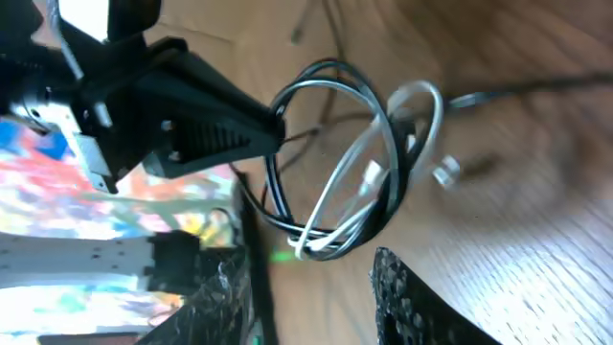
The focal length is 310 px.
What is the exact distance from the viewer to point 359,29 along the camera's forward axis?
303 mm

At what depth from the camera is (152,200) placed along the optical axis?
1.154 meters

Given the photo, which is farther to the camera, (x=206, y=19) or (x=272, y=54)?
(x=206, y=19)

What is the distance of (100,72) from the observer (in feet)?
0.537

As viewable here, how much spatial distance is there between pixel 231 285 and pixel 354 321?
22.2cm

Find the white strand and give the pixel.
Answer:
[438,107]

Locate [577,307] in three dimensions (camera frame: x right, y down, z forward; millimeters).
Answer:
(114, 57, 129)

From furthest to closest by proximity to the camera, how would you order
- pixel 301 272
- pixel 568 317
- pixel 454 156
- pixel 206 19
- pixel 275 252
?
pixel 206 19 > pixel 275 252 > pixel 301 272 > pixel 454 156 > pixel 568 317

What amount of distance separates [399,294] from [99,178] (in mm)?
175

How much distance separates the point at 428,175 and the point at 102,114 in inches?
7.65

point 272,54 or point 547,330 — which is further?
point 272,54

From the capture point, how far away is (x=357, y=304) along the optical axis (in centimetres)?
26.3

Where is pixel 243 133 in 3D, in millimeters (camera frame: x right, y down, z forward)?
(-34, -21, 177)

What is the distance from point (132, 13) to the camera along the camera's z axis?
156mm

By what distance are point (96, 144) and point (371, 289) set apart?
215 mm

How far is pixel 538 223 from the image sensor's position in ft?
0.473

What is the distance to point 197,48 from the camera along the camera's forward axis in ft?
2.689

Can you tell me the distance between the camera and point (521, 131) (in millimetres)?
155
